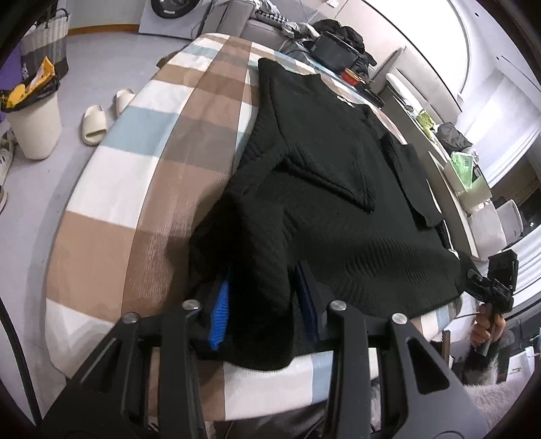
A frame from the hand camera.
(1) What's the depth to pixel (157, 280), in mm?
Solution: 129 mm or so.
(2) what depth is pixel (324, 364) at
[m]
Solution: Pixel (324, 364) sits about 0.145 m away.
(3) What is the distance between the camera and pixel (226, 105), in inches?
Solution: Estimated at 9.9 in.
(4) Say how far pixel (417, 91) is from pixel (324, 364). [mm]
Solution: Around 3728 mm.
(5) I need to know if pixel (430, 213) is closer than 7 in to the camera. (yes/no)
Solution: no
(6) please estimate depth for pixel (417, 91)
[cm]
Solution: Close to 220.6 cm.
